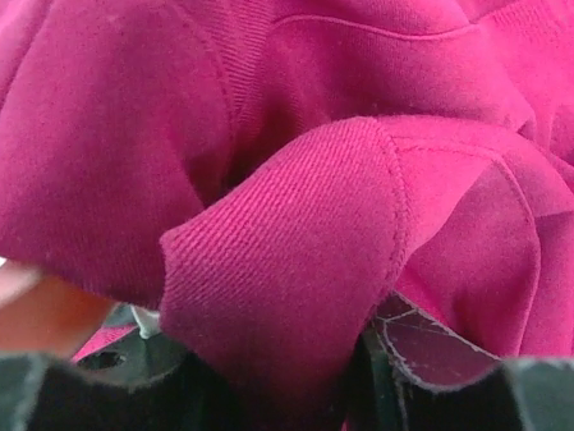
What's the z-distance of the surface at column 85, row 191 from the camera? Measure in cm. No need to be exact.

9 cm

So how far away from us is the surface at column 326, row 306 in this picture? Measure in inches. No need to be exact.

3 in

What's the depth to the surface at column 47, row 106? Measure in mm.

86 mm

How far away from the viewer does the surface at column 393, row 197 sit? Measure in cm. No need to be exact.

9 cm

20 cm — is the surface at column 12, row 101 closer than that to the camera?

Yep

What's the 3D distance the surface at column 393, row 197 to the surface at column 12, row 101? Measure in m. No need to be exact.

0.06 m

